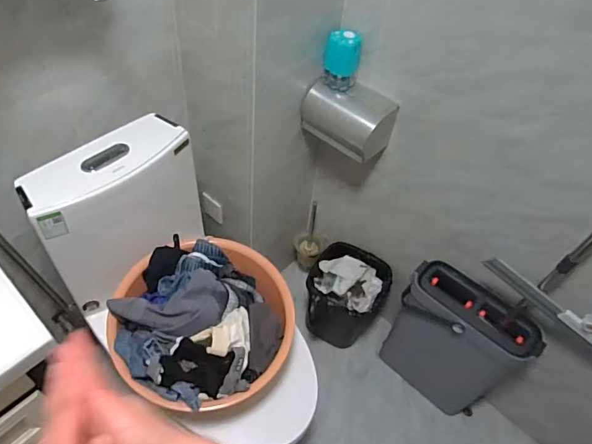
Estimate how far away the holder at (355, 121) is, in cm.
114.4
